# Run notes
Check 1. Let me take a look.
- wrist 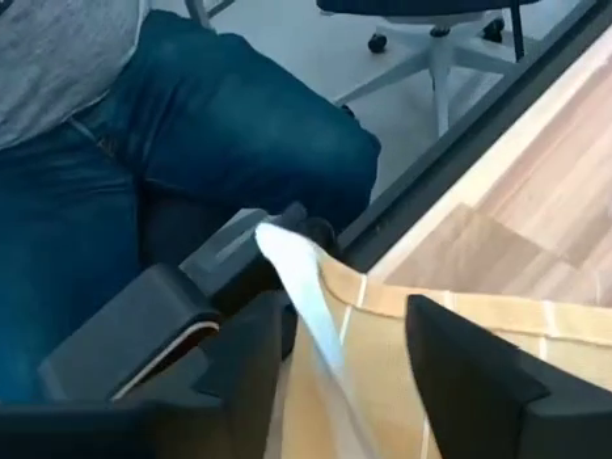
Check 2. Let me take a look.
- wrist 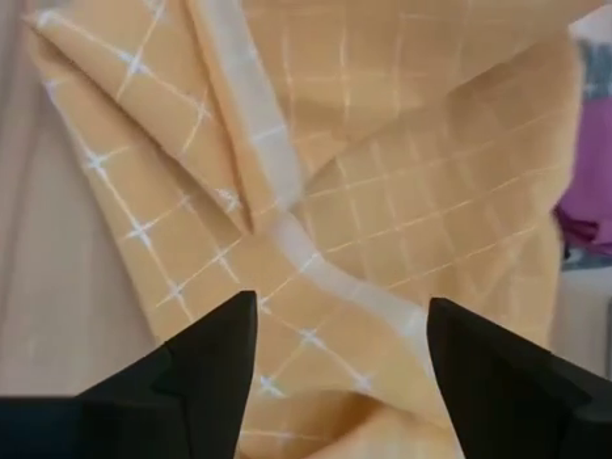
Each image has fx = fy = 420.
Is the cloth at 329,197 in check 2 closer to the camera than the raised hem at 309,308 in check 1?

nope

